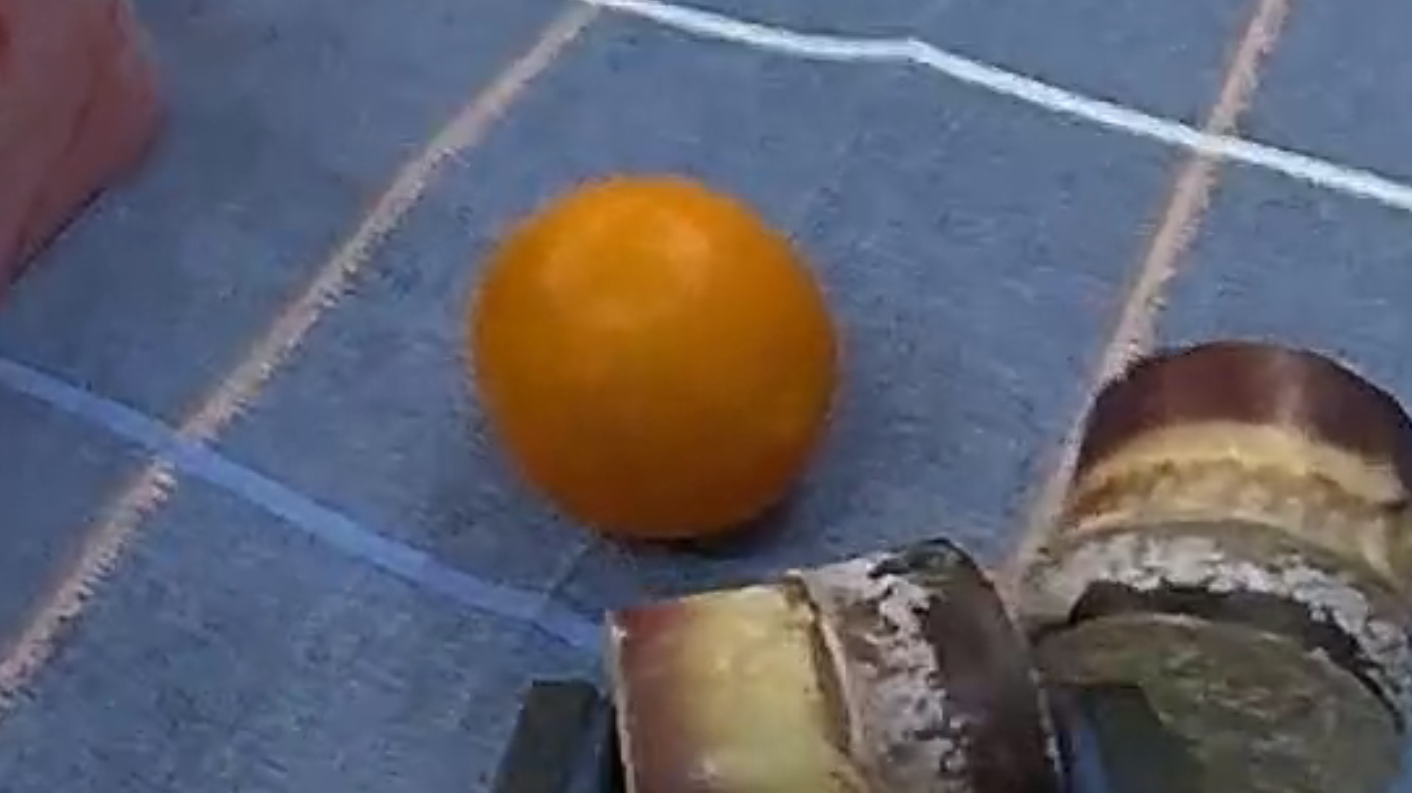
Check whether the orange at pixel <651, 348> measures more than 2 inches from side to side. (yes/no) no
